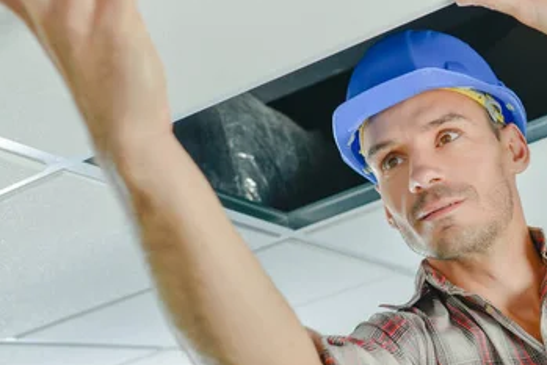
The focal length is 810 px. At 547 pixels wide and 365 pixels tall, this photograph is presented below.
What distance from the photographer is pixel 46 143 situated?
5.37 ft

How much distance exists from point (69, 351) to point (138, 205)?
2.47 metres

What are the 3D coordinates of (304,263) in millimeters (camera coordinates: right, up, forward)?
(107, -273, 2741)

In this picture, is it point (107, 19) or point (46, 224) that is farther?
point (46, 224)

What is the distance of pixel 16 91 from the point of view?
145 centimetres

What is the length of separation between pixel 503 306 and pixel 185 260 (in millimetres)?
846

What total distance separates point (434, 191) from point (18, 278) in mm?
1262

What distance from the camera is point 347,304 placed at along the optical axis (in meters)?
3.45

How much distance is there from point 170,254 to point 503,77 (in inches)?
50.7

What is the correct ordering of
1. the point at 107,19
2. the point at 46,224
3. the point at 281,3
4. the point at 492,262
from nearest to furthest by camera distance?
the point at 107,19 → the point at 281,3 → the point at 492,262 → the point at 46,224

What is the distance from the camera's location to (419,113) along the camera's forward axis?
1624mm

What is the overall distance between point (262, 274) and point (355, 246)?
165 centimetres

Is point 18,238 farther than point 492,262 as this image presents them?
Yes

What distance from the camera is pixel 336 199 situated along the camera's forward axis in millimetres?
2271

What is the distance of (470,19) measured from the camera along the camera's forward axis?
188 cm

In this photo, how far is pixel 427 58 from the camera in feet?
5.19

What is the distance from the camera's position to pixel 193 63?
146 centimetres

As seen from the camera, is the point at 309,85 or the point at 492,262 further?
the point at 309,85

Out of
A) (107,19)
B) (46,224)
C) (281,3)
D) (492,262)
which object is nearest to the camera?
(107,19)

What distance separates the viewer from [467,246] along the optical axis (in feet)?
5.06

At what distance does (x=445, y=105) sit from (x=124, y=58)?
2.85 ft

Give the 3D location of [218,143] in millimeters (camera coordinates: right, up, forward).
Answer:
(-132, 96, 1983)

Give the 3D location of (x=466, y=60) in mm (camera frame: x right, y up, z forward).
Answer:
(397, 252, 1636)
